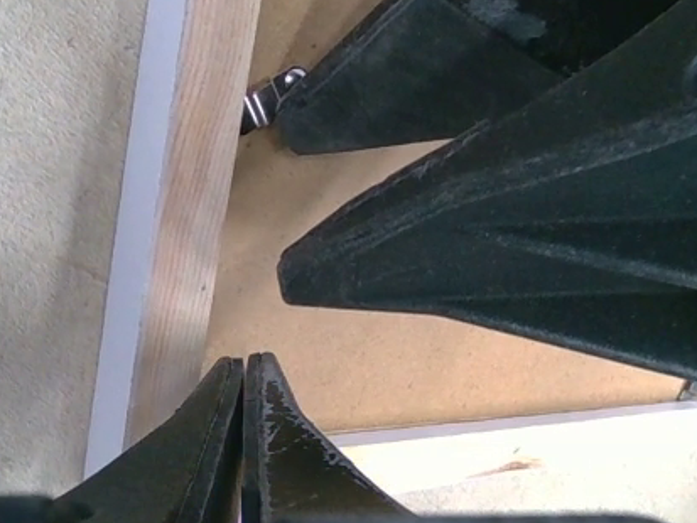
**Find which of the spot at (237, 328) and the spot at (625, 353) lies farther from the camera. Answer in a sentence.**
That would be the spot at (237, 328).

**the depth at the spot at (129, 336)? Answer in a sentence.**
The spot at (129, 336) sits about 14 cm away.

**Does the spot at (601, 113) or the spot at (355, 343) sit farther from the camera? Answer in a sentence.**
It would be the spot at (355, 343).

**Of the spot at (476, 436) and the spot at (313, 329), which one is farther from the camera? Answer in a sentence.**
I think the spot at (476, 436).

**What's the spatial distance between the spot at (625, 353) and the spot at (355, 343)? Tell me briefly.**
Approximately 7 cm.

